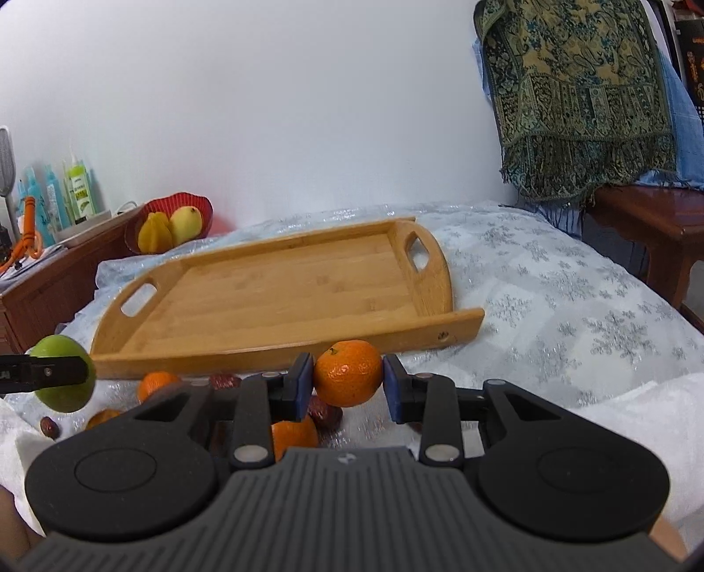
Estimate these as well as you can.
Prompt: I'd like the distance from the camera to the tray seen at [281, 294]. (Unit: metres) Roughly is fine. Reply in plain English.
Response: 0.33 meters from the camera.

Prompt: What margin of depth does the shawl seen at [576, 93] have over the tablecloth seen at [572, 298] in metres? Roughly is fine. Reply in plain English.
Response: The shawl seen at [576, 93] is farther by 0.27 meters.

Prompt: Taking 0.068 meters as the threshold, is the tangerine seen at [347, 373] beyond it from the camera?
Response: yes

